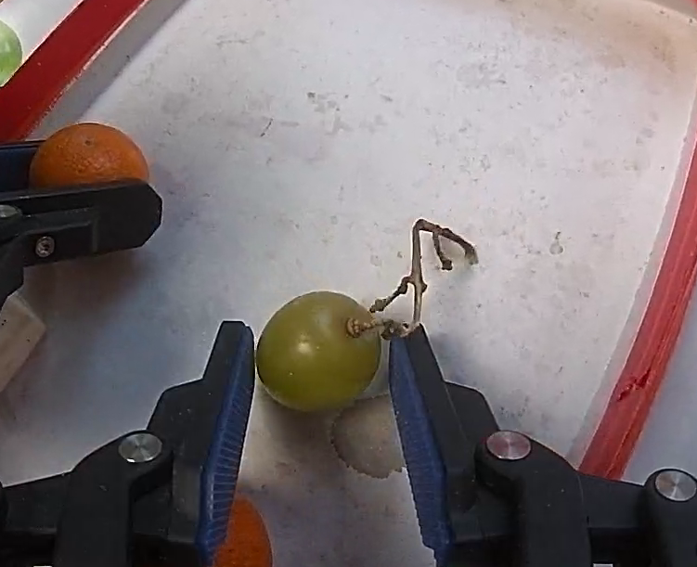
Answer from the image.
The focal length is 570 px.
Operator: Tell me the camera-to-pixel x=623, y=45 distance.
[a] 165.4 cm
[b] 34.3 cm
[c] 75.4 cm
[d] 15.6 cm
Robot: [d]
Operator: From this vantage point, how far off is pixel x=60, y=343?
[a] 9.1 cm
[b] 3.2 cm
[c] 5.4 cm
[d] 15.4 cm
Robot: [d]
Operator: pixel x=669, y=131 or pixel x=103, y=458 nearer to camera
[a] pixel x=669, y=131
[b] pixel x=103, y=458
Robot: [b]
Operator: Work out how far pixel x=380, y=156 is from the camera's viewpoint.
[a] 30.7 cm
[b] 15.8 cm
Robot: [b]
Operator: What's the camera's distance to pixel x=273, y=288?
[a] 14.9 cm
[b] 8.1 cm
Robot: [a]
